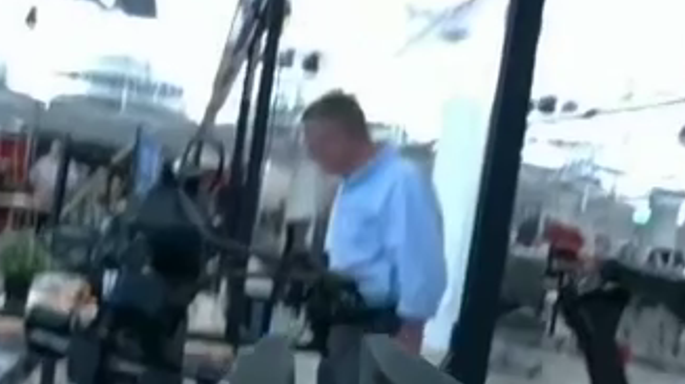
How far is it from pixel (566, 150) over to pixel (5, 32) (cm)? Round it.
378 centimetres
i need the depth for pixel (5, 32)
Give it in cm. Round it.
458 centimetres
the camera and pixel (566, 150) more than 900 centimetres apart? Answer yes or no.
No
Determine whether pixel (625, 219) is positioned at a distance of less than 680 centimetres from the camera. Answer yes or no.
Yes
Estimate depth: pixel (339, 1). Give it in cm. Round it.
423 centimetres
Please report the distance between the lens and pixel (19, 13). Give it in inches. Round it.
180 inches
